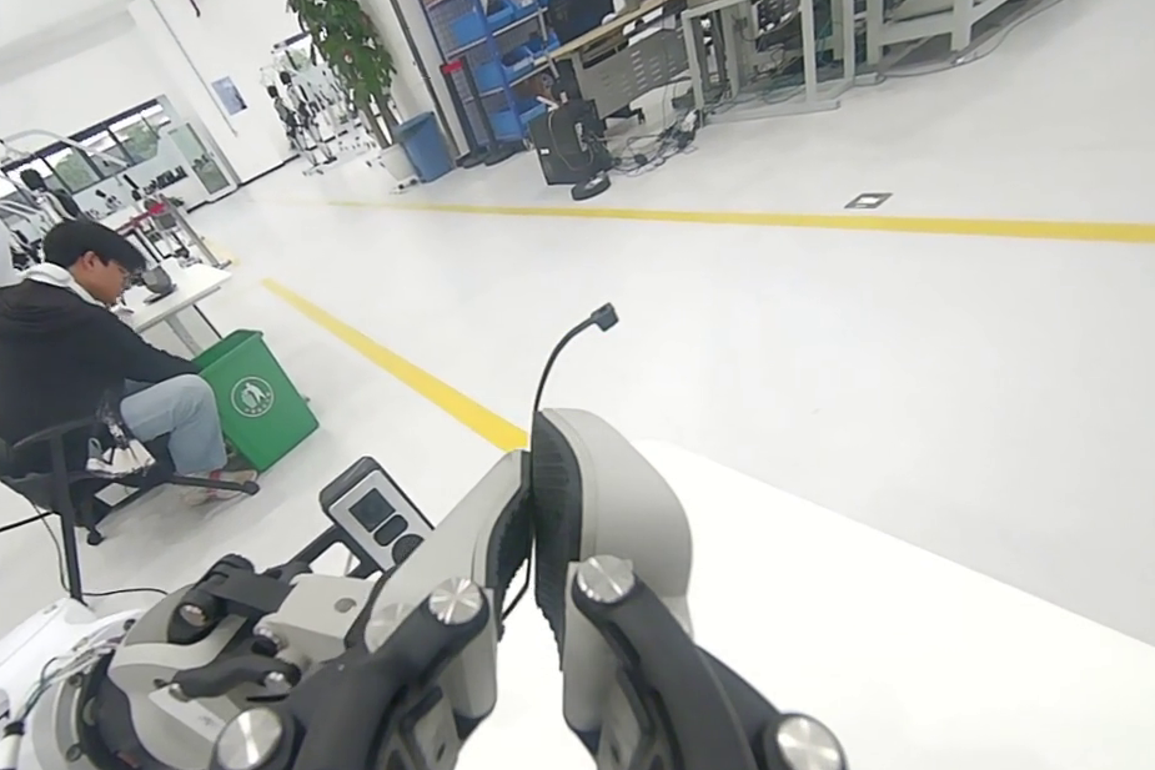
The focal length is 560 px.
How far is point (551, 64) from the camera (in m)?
3.537
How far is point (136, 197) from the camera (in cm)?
559.2
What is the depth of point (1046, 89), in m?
2.244
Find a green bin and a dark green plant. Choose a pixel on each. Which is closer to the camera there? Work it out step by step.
Green bin: at (266, 417), depth ≈ 221.8 cm
Dark green plant: at (322, 0), depth ≈ 445.5 cm
Depths: 221.8 < 445.5
Answer: green bin
